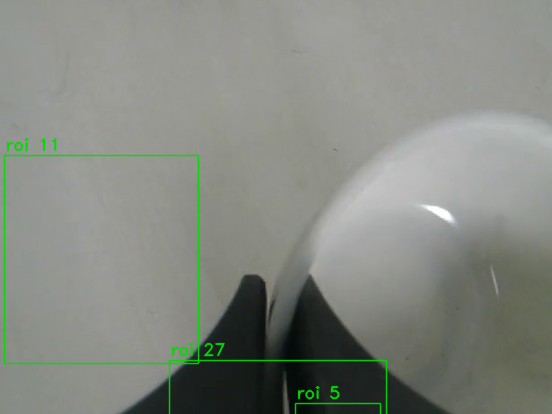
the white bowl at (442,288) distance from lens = 15.6 centimeters
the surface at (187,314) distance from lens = 25.0 centimeters
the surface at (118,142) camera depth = 25.8 centimeters
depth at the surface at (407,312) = 15.3 centimeters
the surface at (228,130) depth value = 27.4 centimeters
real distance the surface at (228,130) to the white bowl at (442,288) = 16.6 centimeters
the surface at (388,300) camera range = 15.1 centimeters
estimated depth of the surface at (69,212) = 24.6 centimeters
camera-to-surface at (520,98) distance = 32.8 centimeters
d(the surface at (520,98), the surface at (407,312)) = 25.1 centimeters
